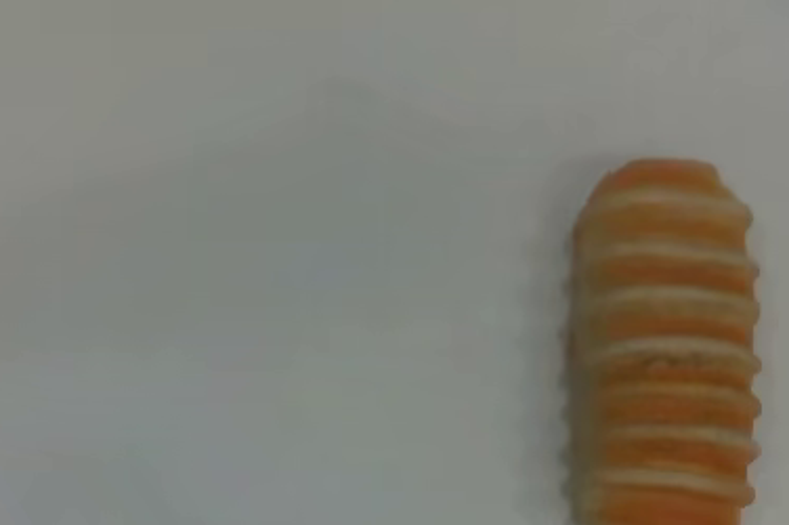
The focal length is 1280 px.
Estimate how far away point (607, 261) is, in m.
0.456
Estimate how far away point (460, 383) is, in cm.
47.9
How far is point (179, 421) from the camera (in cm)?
48.1
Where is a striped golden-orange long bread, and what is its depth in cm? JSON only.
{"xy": [666, 406], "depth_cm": 43.1}
